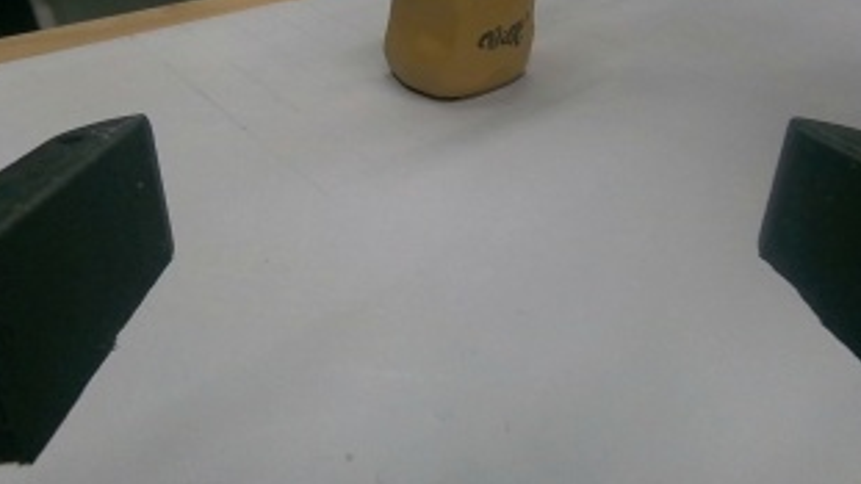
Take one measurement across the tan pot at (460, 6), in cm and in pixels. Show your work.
Real size ≈ 7.3 cm
Edge pixels: (395, 1), (533, 16)
Size in the image = √((533 − 395)² + (16 − 1)²) = 139 px
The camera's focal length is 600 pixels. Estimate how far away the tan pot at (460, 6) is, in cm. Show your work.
Distance from the camera = focal length × real size ÷ size in the image = 600 × 7.3 ÷ 139 = 31.5 cm
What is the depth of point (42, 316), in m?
0.06
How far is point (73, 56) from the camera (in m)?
0.35
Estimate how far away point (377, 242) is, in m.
0.23
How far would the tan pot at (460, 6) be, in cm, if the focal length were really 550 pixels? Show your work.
Distance from the camera = focal length × real size ÷ size in the image = 550 × 7.3 ÷ 139 = 28.9 cm
